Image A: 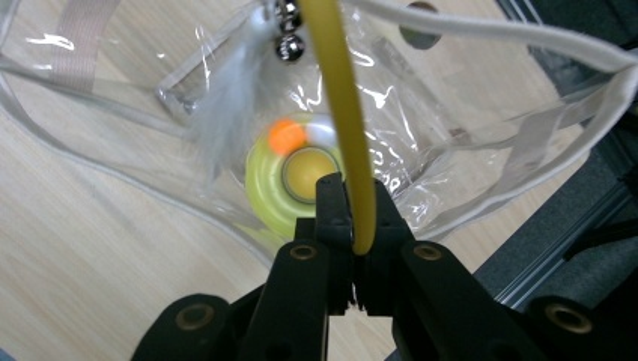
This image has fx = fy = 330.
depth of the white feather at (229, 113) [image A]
0.317 metres
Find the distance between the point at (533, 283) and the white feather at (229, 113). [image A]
1.255 metres
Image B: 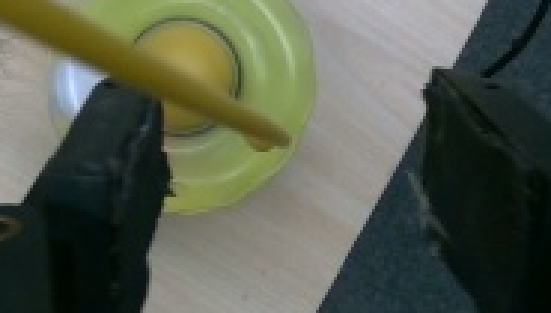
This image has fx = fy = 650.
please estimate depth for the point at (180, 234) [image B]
0.255 metres
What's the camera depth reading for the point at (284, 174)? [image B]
0.263 metres
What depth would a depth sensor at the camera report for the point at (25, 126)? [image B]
0.243 metres
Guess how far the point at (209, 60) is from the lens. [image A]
0.313 metres
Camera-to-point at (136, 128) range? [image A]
0.308 metres
